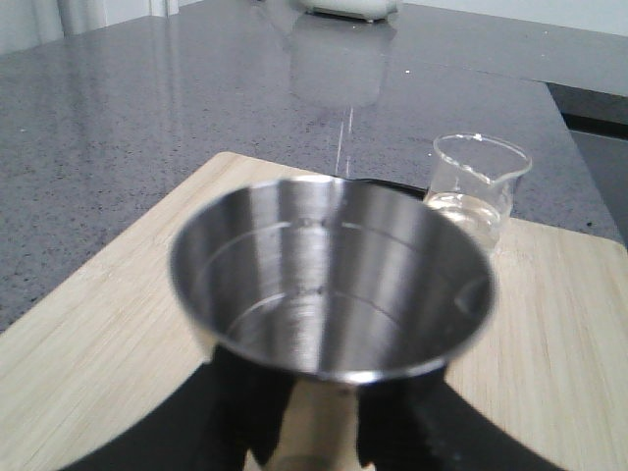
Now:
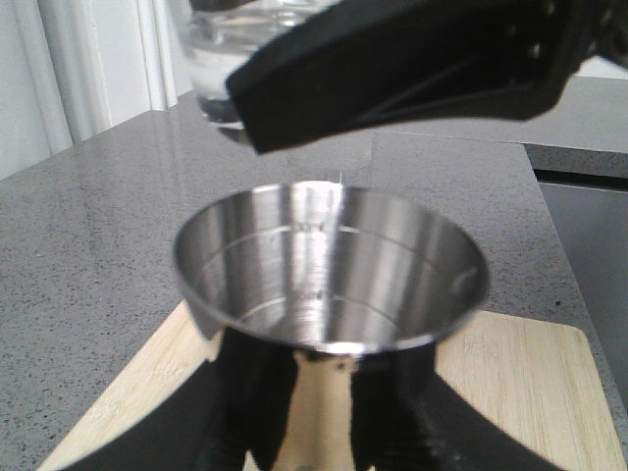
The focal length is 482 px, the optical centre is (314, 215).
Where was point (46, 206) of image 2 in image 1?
[33, 88]
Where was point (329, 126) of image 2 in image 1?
moved
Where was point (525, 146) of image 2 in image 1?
[548, 85]
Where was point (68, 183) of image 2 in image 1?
[57, 70]
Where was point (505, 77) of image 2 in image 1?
moved
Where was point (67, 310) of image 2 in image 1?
[53, 183]
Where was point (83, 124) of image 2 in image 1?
[77, 18]
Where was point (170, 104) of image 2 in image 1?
[170, 12]
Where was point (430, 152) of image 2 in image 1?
[449, 80]
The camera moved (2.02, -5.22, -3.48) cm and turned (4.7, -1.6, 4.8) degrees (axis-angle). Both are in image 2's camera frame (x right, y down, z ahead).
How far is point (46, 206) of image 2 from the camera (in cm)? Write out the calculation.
In image 1: (33, 88)
Lens distortion: small
Corrected for the turn = (33, 88) rotated by (-4.7, 1.6, -4.8) degrees = (47, 154)
Shift in y = 154 − 206 = -52 px
Pixels from centre = 154 − 215 = -61 px
Depth = (focal length × move down − pixels from centre × move ahead) ÷ shift = (482 × (-5.22) − (-61) × (-3.48)) ÷ (-52) = (-2516.04 − 212.28) ÷ (-52) = -2728.32 ÷ (-52) = 52.5 cm
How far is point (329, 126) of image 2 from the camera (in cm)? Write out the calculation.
In image 1: it moved, so can't triangulate
Depth ≈ 10.6 cm
